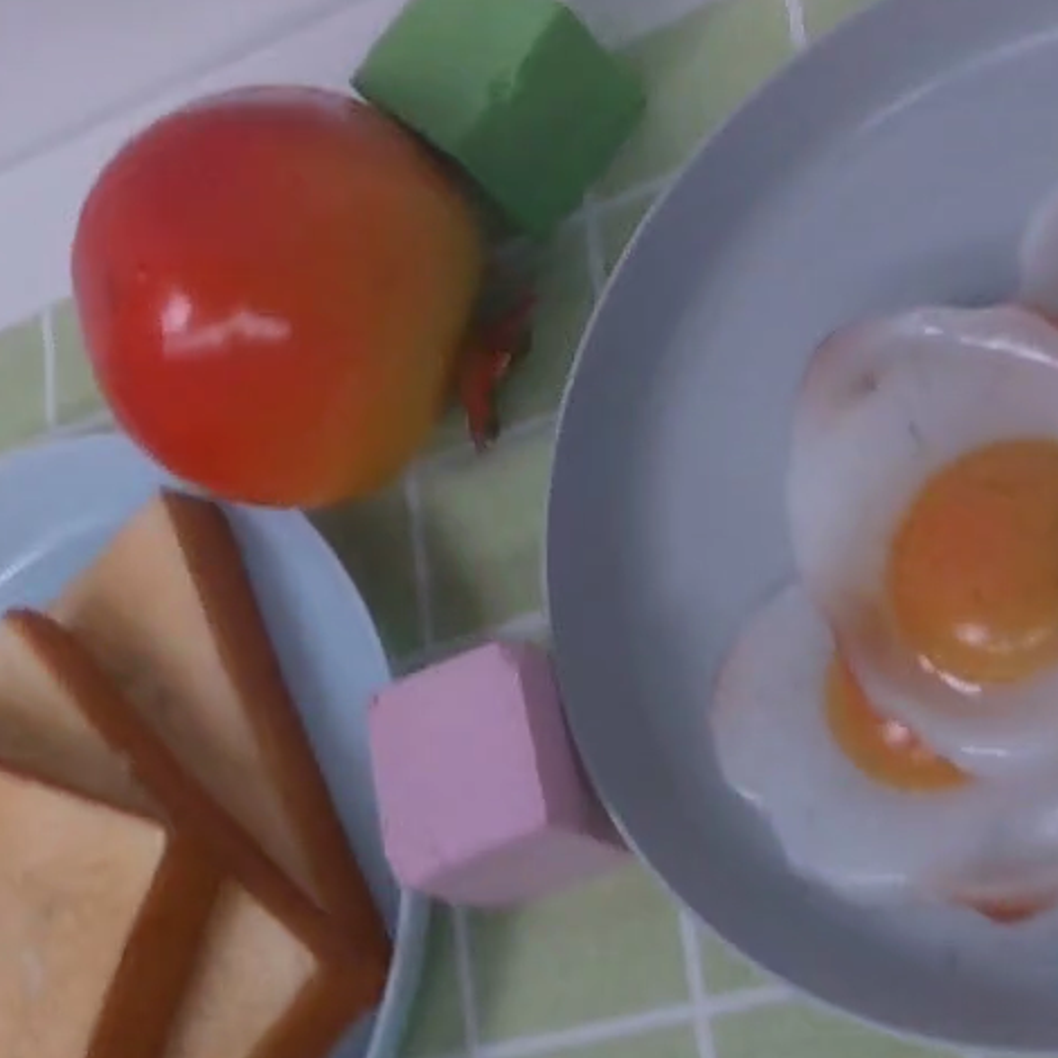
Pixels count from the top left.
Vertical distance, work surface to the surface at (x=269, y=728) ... 16mm
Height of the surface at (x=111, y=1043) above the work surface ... 49mm
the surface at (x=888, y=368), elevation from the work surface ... 22mm
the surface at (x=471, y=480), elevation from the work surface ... 0mm
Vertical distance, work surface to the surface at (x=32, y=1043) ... 53mm
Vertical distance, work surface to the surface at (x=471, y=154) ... 31mm
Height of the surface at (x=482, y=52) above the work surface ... 34mm
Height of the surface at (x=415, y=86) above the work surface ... 35mm
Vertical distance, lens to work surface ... 321mm
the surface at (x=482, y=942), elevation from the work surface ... 0mm
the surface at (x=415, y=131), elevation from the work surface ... 34mm
